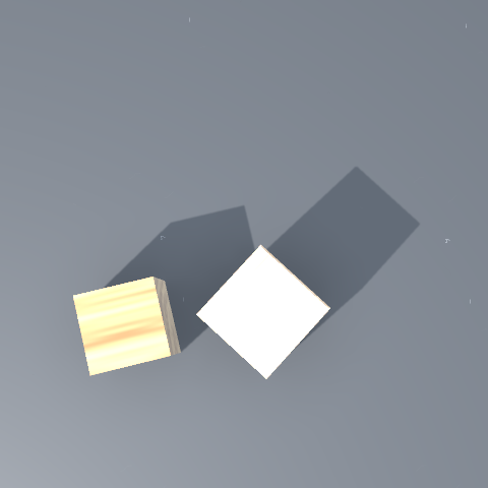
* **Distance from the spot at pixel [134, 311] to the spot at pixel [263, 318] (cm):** 6
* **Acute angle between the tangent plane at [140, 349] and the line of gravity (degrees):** 90
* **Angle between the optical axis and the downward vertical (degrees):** 6
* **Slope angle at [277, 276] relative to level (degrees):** 0
